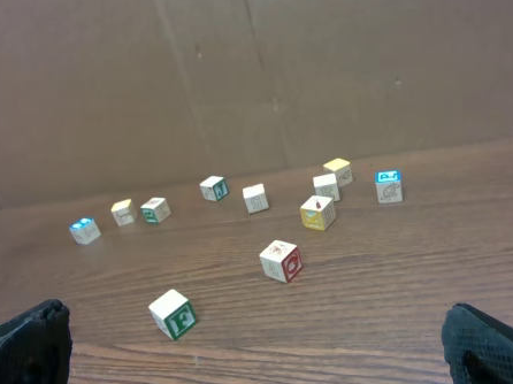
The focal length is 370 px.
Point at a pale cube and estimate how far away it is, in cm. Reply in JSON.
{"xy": [173, 313], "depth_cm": 34.8}
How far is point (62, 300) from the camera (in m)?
0.47
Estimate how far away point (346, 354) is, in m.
0.29
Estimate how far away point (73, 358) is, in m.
0.37
